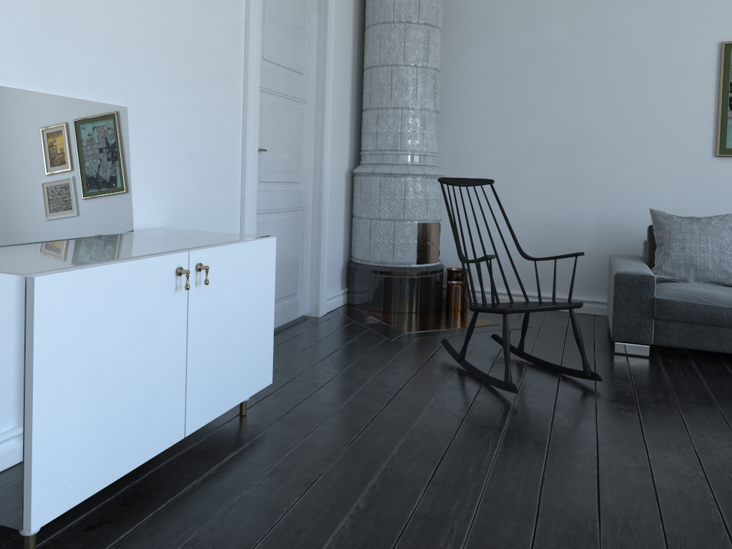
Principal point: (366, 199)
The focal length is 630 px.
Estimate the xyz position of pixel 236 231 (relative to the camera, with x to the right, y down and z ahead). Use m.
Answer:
(-0.69, 0.17, 3.37)

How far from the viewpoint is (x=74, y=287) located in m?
1.59

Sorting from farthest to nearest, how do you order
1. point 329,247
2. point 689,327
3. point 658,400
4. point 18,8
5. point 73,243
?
point 73,243 → point 329,247 → point 689,327 → point 658,400 → point 18,8

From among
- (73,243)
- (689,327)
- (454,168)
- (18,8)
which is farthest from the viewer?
(73,243)

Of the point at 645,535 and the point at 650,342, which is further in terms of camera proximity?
the point at 650,342

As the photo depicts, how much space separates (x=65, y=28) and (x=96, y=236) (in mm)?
4489

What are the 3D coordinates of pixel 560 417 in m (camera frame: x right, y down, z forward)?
(0.82, 0.92, 2.67)

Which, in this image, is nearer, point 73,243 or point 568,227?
point 568,227

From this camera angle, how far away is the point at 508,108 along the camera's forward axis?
4.98m

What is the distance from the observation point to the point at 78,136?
89.8 inches

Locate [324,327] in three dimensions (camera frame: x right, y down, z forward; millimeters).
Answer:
(-274, 836, 4122)

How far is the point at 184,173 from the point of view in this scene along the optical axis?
2911 millimetres

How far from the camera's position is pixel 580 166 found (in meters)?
4.81

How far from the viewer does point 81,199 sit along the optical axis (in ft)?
7.47

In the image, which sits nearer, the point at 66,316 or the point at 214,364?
the point at 66,316

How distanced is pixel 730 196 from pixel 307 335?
314 cm

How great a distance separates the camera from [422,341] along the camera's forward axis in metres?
3.84

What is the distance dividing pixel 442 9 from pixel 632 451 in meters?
3.47

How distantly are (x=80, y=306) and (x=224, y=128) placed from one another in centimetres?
173

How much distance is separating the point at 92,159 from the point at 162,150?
1.46 ft

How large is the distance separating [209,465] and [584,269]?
138 inches

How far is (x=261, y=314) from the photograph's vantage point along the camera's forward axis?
8.24ft

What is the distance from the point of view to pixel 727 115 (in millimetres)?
4466
